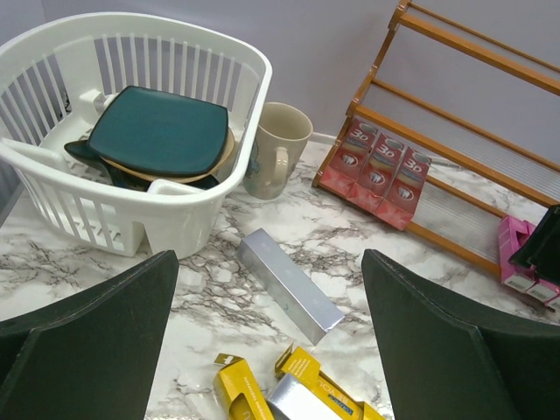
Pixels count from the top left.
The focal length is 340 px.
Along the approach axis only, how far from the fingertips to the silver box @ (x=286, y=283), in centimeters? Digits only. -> 13.6
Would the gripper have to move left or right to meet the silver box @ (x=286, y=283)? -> right
